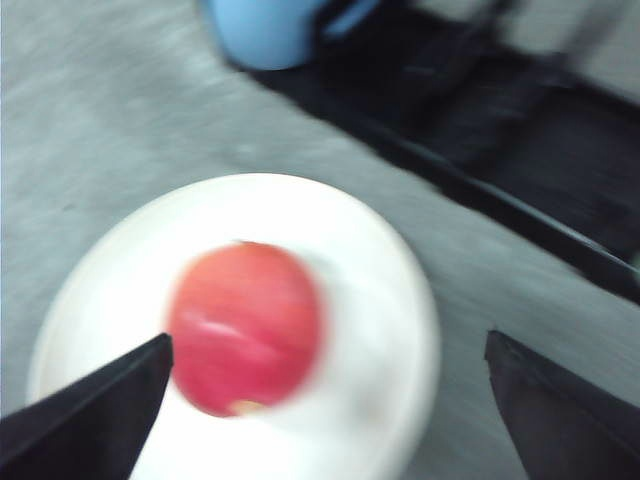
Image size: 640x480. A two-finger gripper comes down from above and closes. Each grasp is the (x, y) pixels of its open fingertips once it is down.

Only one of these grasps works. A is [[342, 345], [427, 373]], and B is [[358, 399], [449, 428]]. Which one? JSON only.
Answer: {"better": "B", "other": "slips"}

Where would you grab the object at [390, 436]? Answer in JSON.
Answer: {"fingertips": [[349, 388], [458, 447]]}

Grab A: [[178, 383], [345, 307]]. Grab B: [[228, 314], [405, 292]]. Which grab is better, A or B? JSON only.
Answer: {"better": "A", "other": "finger_hits_object"}

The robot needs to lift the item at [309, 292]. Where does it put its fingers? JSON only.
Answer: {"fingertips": [[162, 355], [335, 297]]}

